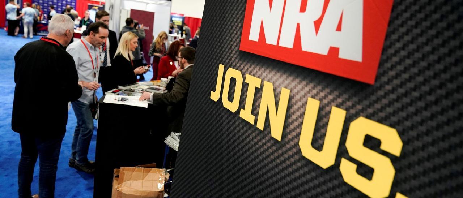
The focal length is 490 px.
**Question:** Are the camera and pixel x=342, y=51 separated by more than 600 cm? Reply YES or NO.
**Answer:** NO

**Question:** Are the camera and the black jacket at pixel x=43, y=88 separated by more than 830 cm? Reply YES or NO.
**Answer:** NO

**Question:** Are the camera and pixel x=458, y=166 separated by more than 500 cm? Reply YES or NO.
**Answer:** NO

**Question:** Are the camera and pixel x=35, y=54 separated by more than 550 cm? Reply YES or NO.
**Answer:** NO

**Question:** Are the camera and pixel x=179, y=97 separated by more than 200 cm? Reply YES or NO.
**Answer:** YES

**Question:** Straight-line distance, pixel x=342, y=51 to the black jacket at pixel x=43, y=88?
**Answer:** 2.741 m

